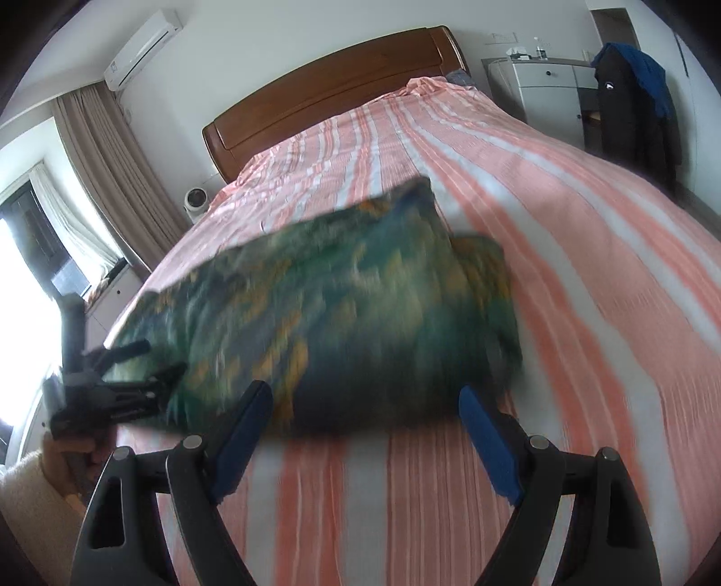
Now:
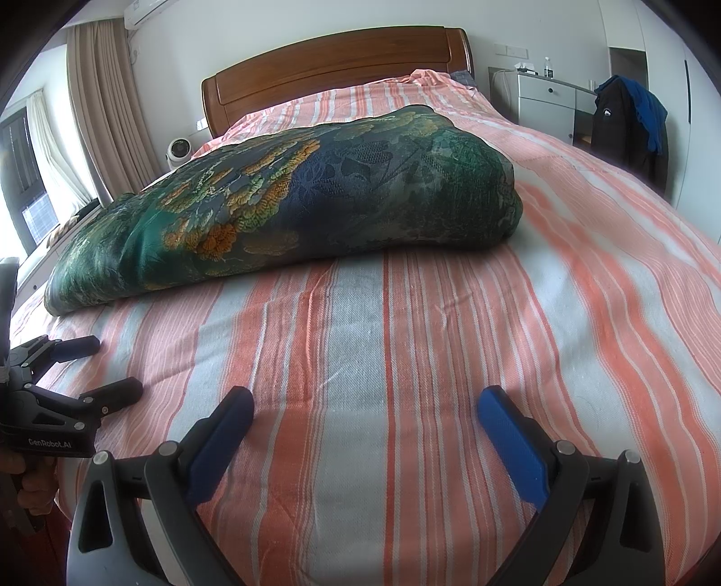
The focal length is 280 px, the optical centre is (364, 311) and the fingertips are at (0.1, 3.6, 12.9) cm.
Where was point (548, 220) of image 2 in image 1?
[557, 338]
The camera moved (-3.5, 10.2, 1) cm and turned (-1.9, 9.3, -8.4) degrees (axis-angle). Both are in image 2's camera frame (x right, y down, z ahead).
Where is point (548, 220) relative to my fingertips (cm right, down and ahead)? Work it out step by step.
Same point in image 1: (557, 338)
Lens distortion: too large to triangulate
Estimated depth ~ 17.0 cm
Right of the camera ~ 14.0 cm
Down from the camera ~ -6.9 cm
From the fingertips = (right, down, depth) - fingertips = (14.0, -6.9, 17.0) - (0.1, 3.6, 12.9) = (13.9, -10.5, 4.1) cm
Between the fingers? no
